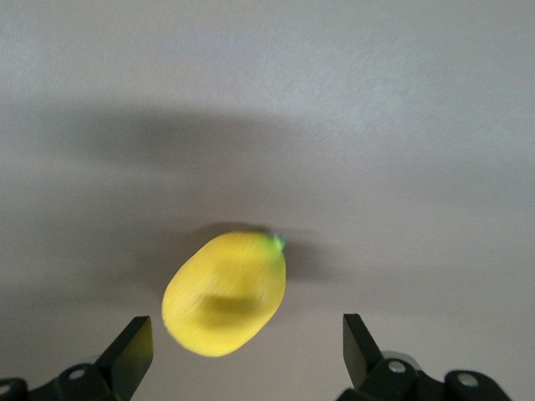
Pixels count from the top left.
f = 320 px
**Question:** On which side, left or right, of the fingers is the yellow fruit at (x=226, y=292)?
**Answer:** left

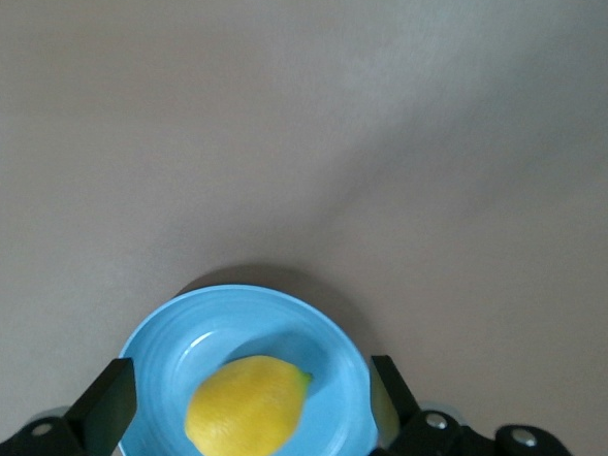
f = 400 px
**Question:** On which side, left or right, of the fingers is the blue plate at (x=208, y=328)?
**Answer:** left

